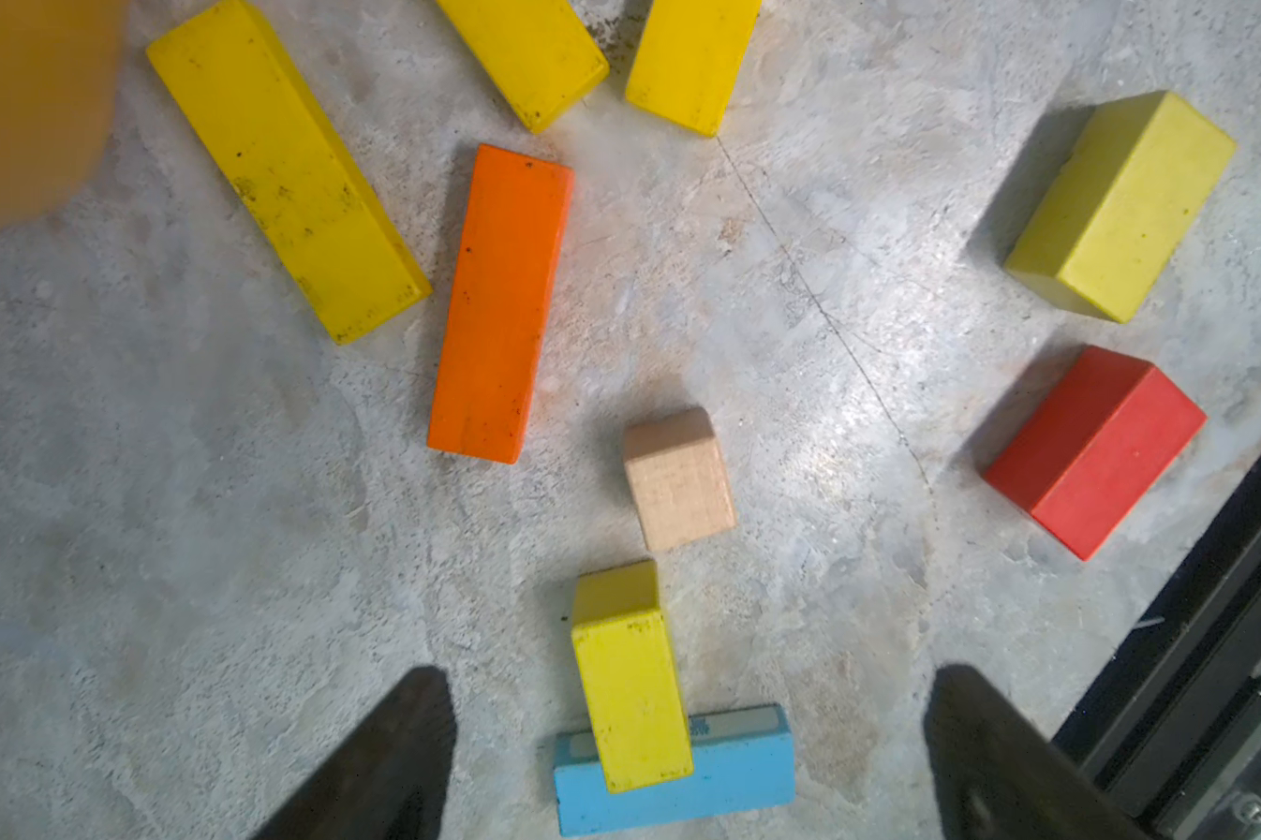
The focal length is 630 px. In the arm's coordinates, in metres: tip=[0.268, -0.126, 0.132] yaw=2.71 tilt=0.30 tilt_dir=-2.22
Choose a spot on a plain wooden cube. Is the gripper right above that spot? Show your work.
Plain wooden cube: pixel (679, 478)
Spot straight below the gripper: (670, 450)
Gap right in the image ≈ 0.002 m
Gap up in the image ≈ -0.008 m
Image right, in the arm's axes = (cos(yaw), sin(yaw)) = (cos(2.71), sin(2.71)) = (-0.908, 0.418)
Image up, in the arm's axes = (-sin(yaw), cos(yaw)) = (-0.418, -0.908)
Move = gap right × image right + gap up × image up = 0.002 × (-0.908, 0.418) + (-0.008) × (-0.418, -0.908) = (0.002, 0.008) m
Target = tip + move = (0.268, -0.126) + (0.002, 0.008) = (0.270, -0.118) m
Distance to move = √(0.002² + 0.008²) = 0.008 m
Lined up (within 0.02 m)? 0.008 < 0.02, so yes
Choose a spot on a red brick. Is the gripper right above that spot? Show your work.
Red brick: pixel (1094, 449)
Spot straight below the gripper: (670, 450)
Gap right in the image ≈ 0.134 m
Gap up in the image ≈ -0.004 m
Image right, in the arm's axes = (cos(yaw), sin(yaw)) = (cos(2.71), sin(2.71)) = (-0.908, 0.418)
Image up, in the arm's axes = (-sin(yaw), cos(yaw)) = (-0.418, -0.908)
Move = gap right × image right + gap up × image up = 0.134 × (-0.908, 0.418) + (-0.004) × (-0.418, -0.908) = (-0.120, 0.060) m
Target = tip + move = (0.268, -0.126) + (-0.120, 0.060) = (0.148, -0.066) m
Distance to move = √((-0.120)² + 0.060²) = 0.134 m
Lined up (within 0.02 m)? 0.134 ≥ 0.02, so no
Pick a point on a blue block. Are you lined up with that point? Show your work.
Blue block: pixel (738, 778)
Spot straight below the gripper: (670, 450)
Gap right in the image ≈ 0.023 m
Gap up in the image ≈ -0.120 m
Image right, in the arm's axes = (cos(yaw), sin(yaw)) = (cos(2.71), sin(2.71)) = (-0.908, 0.418)
Image up, in the arm's axes = (-sin(yaw), cos(yaw)) = (-0.418, -0.908)
Move = gap right × image right + gap up × image up = 0.023 × (-0.908, 0.418) + (-0.120) × (-0.418, -0.908) = (0.029, 0.119) m
Target = tip + move = (0.268, -0.126) + (0.029, 0.119) = (0.297, -0.007) m
Distance to move = √(0.029² + 0.119²) = 0.122 m
Lined up (within 0.02 m)? 0.122 ≥ 0.02, so no
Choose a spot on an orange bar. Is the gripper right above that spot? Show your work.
Orange bar: pixel (499, 302)
Spot straight below the gripper: (670, 450)
Gap right in the image ≈ -0.051 m
Gap up in the image ≈ 0.041 m
Image right, in the arm's axes = (cos(yaw), sin(yaw)) = (cos(2.71), sin(2.71)) = (-0.908, 0.418)
Image up, in the arm's axes = (-sin(yaw), cos(yaw)) = (-0.418, -0.908)
Move = gap right × image right + gap up × image up = -0.051 × (-0.908, 0.418) + 0.041 × (-0.418, -0.908) = (0.029, -0.059) m
Target = tip + move = (0.268, -0.126) + (0.029, -0.059) = (0.297, -0.185) m
Distance to move = √(0.029² + (-0.059)²) = 0.066 m
Lined up (within 0.02 m)? 0.066 ≥ 0.02, so no
